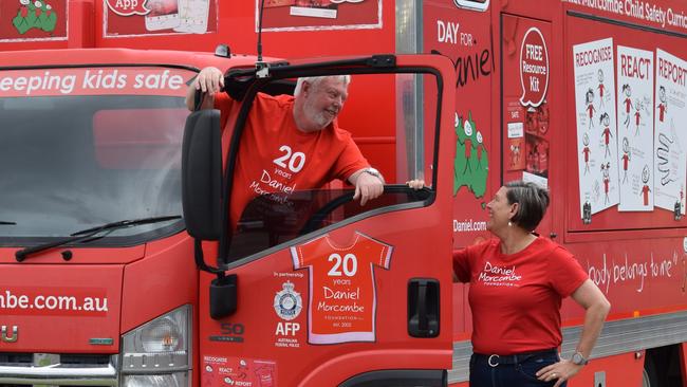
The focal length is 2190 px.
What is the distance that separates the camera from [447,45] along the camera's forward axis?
1063 cm

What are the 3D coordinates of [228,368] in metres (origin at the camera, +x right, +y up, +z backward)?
(-0.47, -0.71, -8.94)

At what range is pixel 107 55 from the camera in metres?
9.76

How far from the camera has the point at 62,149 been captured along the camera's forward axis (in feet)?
30.9

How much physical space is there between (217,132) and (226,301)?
88cm

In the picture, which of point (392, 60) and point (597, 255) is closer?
point (392, 60)

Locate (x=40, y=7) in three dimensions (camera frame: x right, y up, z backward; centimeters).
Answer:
(-159, 97, -1151)

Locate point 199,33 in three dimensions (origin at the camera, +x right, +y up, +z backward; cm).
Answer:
(-73, 81, -1109)

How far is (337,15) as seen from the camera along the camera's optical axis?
34.4 ft

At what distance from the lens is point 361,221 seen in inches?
349

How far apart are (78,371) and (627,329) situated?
5.66 metres

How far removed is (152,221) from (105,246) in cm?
28

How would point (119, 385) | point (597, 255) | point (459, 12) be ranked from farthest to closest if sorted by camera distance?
point (597, 255), point (459, 12), point (119, 385)

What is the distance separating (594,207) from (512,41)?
5.51 feet

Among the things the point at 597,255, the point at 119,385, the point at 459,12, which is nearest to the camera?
the point at 119,385

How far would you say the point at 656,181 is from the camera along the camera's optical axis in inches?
559

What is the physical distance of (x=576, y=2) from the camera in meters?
12.8

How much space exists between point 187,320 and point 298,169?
879 mm

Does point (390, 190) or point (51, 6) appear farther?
point (51, 6)

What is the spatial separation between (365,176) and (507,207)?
882 mm

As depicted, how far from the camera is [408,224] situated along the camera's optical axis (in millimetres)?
8759

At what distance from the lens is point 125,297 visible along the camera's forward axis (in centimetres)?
869

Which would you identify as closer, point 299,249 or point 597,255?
point 299,249
